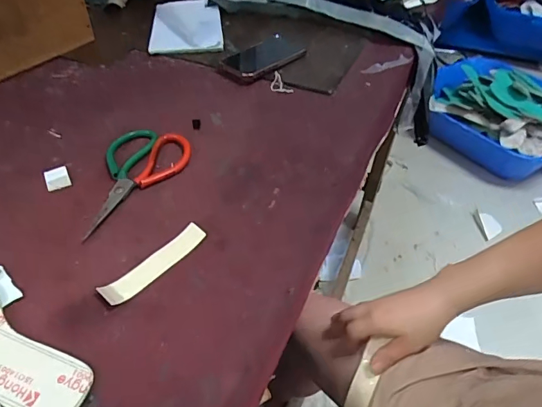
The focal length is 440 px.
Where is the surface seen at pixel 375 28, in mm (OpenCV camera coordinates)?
(189, -318, 809)

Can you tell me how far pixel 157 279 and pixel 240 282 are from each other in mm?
82

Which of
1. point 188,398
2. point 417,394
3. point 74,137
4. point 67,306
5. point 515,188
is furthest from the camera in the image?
point 515,188

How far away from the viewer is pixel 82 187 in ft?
1.71

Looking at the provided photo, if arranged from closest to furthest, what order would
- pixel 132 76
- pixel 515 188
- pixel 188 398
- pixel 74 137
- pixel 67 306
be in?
pixel 188 398 → pixel 67 306 → pixel 74 137 → pixel 132 76 → pixel 515 188

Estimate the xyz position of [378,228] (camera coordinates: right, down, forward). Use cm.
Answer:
(31.8, 7.6, 132.3)

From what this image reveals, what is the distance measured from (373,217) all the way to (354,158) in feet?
2.45

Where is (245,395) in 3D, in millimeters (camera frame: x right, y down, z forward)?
(-22, 161, 367)

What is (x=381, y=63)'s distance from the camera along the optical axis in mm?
756

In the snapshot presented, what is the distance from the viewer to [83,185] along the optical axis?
0.52m

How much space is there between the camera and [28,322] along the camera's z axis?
38.5 cm

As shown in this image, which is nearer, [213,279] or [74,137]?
[213,279]

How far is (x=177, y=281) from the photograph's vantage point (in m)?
0.42

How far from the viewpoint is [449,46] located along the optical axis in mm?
2013

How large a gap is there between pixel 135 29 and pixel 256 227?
0.57 meters

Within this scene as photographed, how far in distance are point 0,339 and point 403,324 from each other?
1.281 ft

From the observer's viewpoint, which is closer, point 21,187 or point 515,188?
point 21,187

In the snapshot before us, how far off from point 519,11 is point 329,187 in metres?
1.99

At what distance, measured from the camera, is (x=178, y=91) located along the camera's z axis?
0.67 meters

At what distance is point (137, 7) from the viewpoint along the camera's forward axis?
0.88 metres

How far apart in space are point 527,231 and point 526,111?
4.453ft

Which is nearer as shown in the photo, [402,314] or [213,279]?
[213,279]

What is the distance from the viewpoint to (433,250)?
1369 mm
